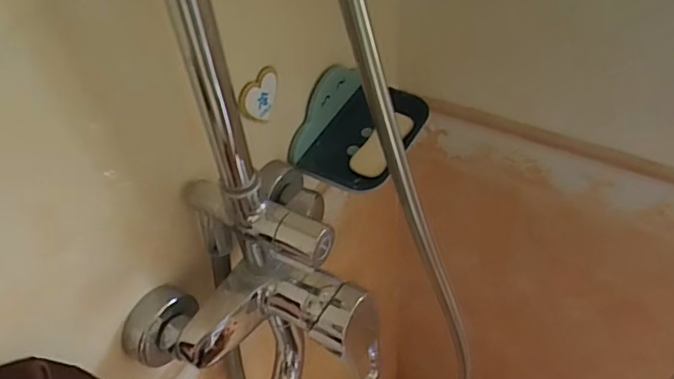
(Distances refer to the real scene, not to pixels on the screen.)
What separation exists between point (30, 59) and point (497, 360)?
2.908ft

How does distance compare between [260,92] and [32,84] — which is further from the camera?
[260,92]

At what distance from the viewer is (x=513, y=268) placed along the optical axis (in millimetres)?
804

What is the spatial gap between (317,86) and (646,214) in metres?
0.41

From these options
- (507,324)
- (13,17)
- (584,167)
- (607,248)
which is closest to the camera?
(13,17)

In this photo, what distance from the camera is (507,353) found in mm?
933

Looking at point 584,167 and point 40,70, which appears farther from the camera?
point 584,167

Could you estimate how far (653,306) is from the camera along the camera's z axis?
0.71 meters

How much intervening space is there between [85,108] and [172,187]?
9.9 centimetres

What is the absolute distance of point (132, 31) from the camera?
0.988ft

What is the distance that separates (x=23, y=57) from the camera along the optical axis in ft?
0.88

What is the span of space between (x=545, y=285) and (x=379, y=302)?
0.34m

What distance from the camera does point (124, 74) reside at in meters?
0.31

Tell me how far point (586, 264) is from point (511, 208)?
0.399 ft

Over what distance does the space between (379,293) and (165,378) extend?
0.56m

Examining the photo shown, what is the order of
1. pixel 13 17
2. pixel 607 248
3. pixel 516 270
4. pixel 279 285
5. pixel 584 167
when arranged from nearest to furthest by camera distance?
1. pixel 13 17
2. pixel 279 285
3. pixel 584 167
4. pixel 607 248
5. pixel 516 270

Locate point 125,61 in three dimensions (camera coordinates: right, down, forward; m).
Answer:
(-0.116, -0.071, 0.306)

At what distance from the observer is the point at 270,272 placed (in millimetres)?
419

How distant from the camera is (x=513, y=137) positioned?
2.121 ft

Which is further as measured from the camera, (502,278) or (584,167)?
(502,278)

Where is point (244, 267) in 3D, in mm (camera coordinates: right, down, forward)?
(-69, 58, 417)

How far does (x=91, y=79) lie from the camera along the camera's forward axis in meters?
0.30

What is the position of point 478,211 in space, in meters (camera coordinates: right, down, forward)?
(0.198, 0.030, 0.775)
